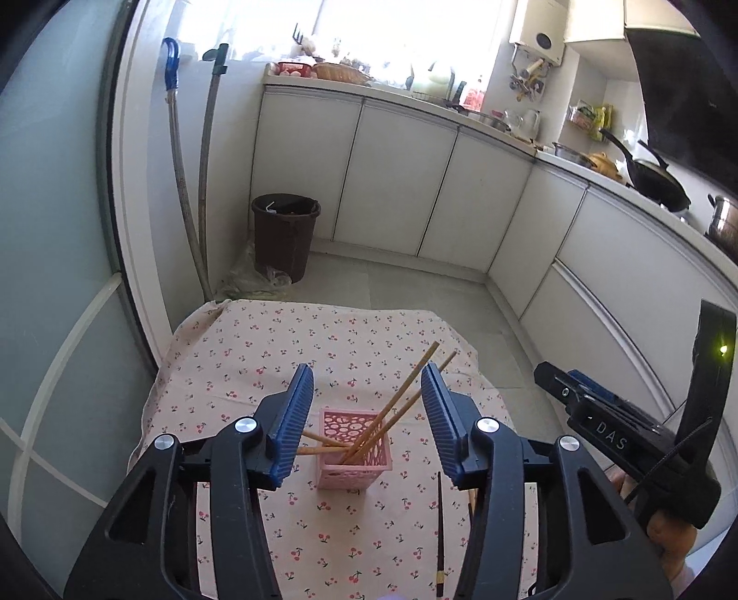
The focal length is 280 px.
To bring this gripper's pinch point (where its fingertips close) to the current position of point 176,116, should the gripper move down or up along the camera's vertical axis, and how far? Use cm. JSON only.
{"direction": "up", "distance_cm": 36.9}

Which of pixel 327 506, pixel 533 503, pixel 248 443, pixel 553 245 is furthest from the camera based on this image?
pixel 553 245

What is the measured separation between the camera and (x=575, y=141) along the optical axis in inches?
43.98

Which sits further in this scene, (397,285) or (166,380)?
(397,285)

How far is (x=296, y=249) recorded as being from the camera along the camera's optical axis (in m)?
0.99

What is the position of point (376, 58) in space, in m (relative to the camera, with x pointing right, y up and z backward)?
(0.039, 1.395, -1.194)

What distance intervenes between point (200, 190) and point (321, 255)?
81.3 cm

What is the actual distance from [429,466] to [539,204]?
1.13 m

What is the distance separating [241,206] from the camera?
3.307 ft

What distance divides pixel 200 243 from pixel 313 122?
68.5cm

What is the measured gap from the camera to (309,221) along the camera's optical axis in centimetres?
95.5

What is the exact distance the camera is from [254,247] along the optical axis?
100.4 cm

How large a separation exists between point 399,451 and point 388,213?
1014mm

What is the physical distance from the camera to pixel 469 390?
1.661 ft

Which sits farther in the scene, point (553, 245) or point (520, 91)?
point (520, 91)

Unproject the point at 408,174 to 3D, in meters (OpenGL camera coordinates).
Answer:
(0.161, 0.523, -1.087)

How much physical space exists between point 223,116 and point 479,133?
97.0 cm

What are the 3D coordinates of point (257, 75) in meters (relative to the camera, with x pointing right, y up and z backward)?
(-0.403, 0.812, -0.719)

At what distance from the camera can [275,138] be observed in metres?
0.96

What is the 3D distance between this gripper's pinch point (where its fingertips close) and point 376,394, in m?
0.34

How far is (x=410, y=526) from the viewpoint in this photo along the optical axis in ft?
0.94

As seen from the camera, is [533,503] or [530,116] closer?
[533,503]

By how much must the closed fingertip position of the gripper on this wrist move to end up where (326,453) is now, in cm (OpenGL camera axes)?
(-4.4, -12.1, -13.0)

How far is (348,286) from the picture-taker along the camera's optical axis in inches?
46.05

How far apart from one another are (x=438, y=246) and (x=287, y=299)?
736mm

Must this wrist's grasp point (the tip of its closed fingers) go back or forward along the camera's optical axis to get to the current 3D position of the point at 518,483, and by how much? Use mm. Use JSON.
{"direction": "back", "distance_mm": 81}

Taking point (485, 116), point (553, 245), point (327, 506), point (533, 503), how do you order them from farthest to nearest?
point (485, 116) > point (553, 245) > point (533, 503) > point (327, 506)
